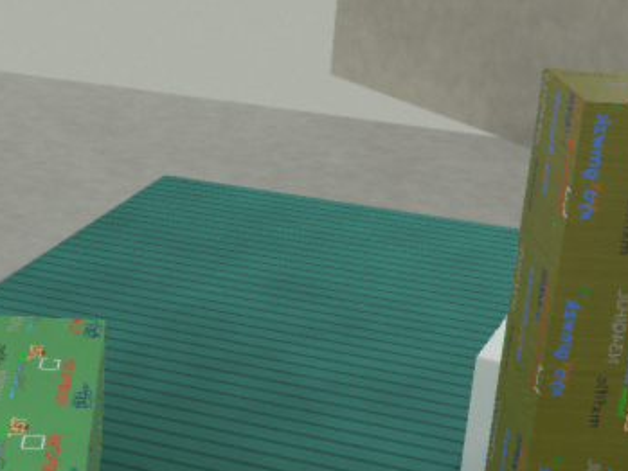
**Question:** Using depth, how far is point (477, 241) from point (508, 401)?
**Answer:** The 3D distance between point (477, 241) and point (508, 401) comes to 43.7 cm.

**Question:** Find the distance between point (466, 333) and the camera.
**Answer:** Point (466, 333) appears at a camera distance of 86.1 cm.

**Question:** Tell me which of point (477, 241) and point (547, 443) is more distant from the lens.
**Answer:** Between point (477, 241) and point (547, 443), the more distant from the lens is point (477, 241).

